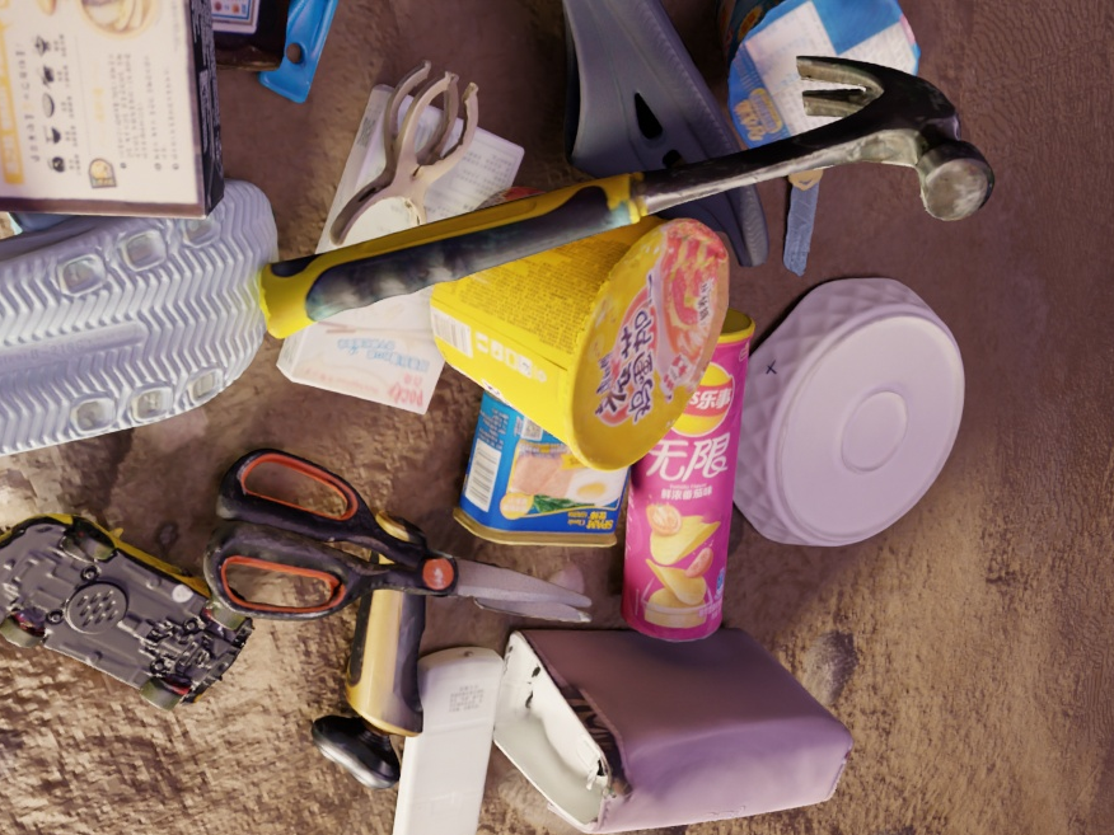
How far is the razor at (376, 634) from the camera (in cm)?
69.4
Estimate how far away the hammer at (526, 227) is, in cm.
53.9
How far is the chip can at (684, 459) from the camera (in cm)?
74.7
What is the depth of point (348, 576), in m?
0.643
